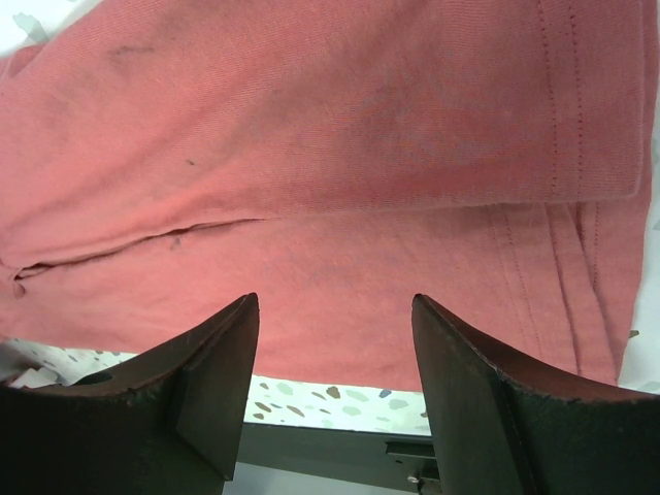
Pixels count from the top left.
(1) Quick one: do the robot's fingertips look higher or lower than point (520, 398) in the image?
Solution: higher
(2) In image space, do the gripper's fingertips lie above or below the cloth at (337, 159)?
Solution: below
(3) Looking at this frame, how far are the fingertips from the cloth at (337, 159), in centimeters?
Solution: 5.5 cm
